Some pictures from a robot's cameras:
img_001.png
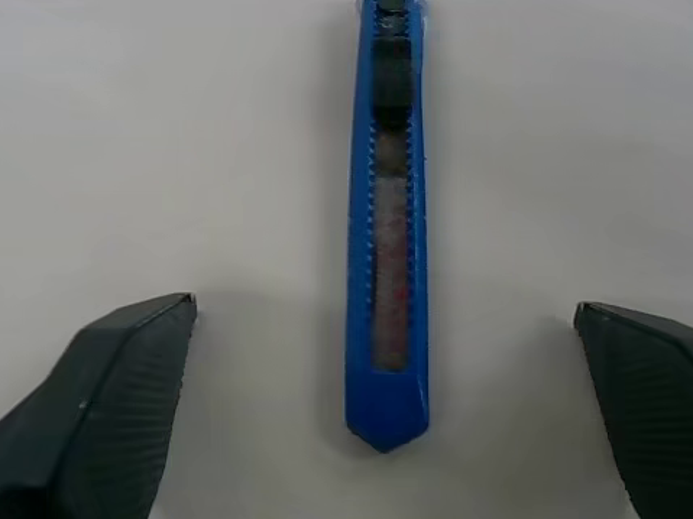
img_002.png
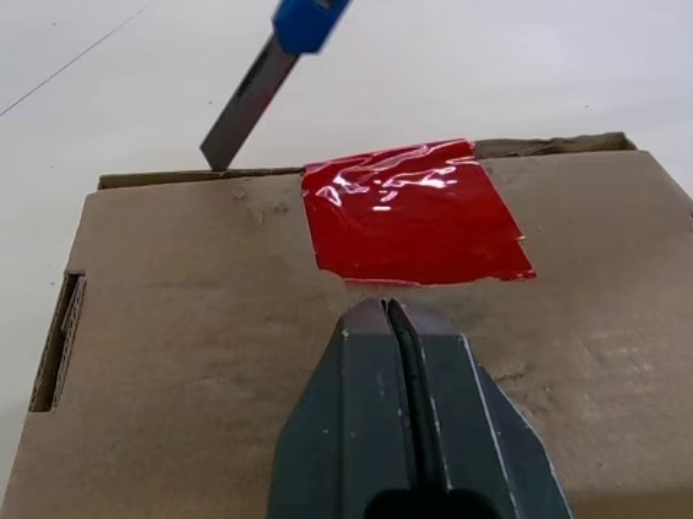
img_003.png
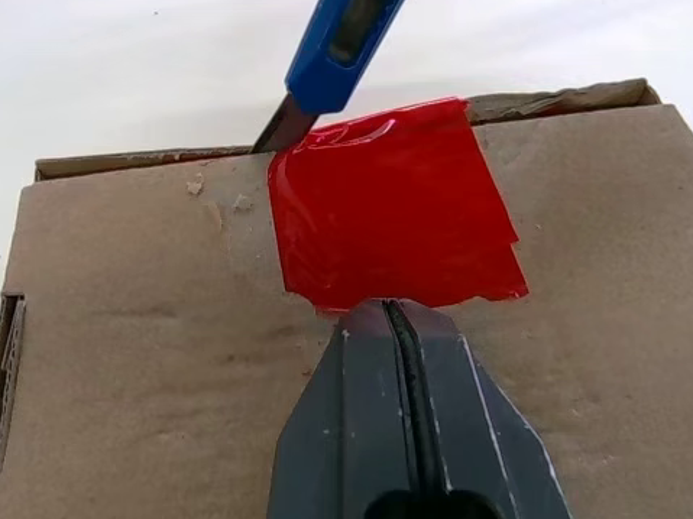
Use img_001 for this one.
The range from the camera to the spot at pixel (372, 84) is 12 cm.
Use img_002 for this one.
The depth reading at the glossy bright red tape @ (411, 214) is 13 cm.
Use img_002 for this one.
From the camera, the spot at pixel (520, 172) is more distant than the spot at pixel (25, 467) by 6 cm.
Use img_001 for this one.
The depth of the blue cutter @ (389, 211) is 11 cm.
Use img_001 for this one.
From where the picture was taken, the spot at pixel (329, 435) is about 9 cm away.
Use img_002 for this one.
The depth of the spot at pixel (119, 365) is 10 cm.
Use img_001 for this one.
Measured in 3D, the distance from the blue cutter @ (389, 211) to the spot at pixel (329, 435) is 4 cm.
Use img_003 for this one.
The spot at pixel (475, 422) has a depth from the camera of 6 cm.
